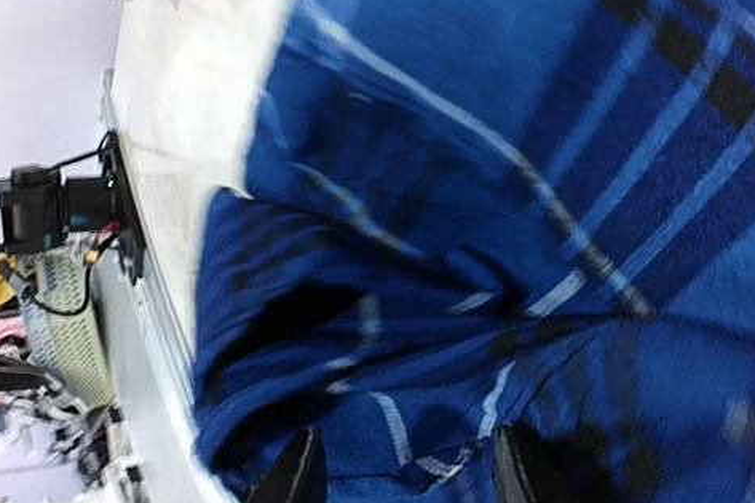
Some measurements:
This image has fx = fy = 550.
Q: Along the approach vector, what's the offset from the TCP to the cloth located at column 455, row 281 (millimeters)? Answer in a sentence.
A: The approach depth from the fingertips to the cloth located at column 455, row 281 is about 46 millimeters.
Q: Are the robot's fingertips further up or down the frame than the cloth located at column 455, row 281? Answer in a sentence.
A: In the frame, the robot's fingertips appear further down.
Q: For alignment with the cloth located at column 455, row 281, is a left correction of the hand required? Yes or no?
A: no
